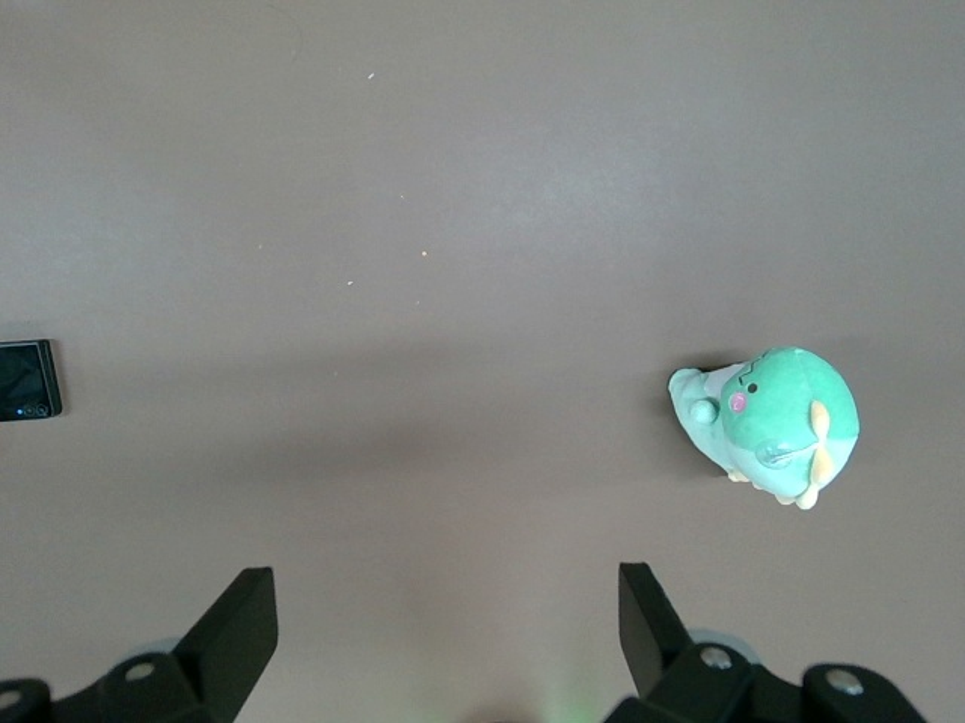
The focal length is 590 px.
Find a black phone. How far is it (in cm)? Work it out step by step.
Pixel: (27, 377)
Opposite edges: (31, 341), (31, 419)
Size in the image = 419 − 341 = 78 px
Physical size ≈ 8.4 cm
Distance from the camera = focal length × physical size / size in the image = 590 × 8.4 / 78 = 63.5 cm
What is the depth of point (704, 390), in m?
0.552
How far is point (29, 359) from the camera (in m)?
0.604
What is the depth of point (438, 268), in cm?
60.2
